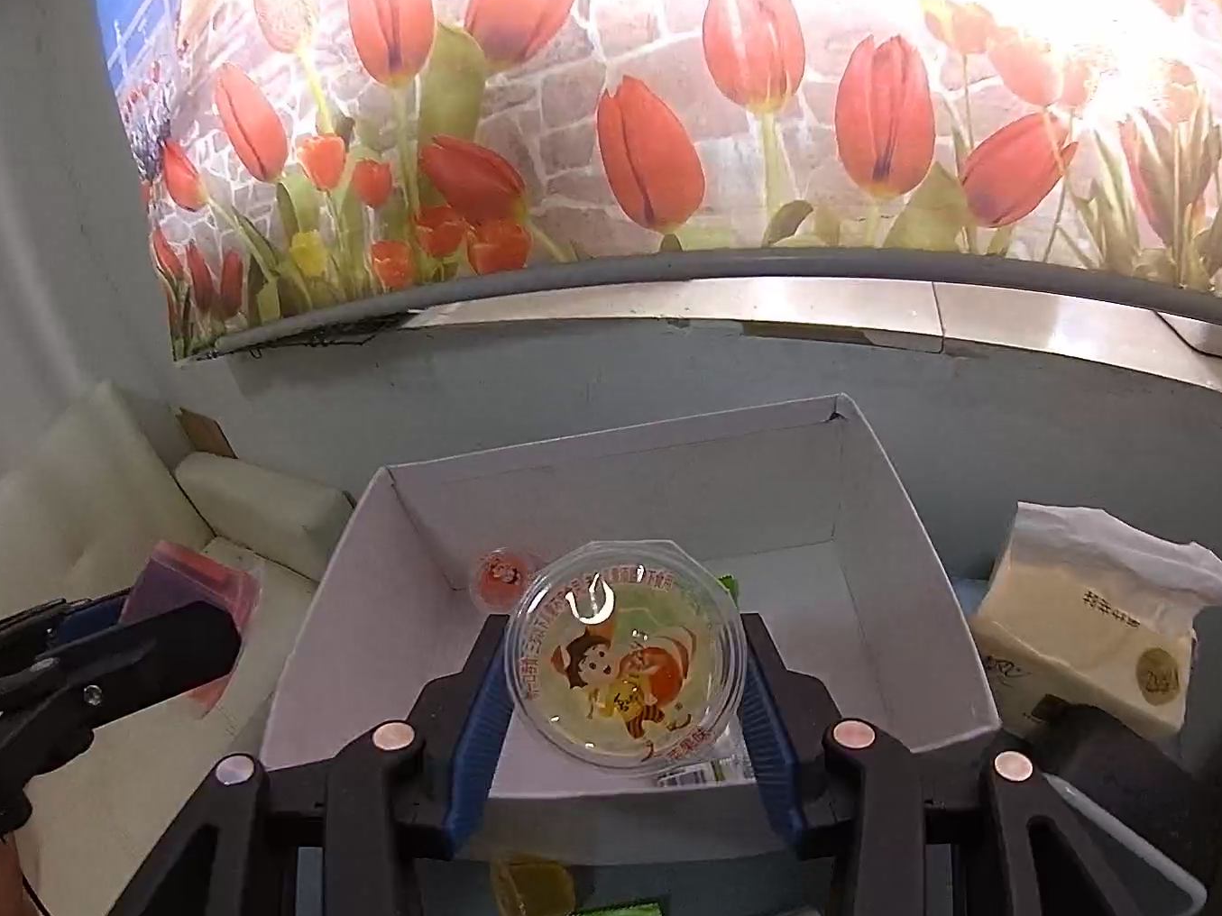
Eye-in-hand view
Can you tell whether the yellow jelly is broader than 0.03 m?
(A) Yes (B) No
(A)
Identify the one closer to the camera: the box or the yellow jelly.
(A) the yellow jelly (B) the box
(A)
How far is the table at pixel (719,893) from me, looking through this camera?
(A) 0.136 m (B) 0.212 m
(B)
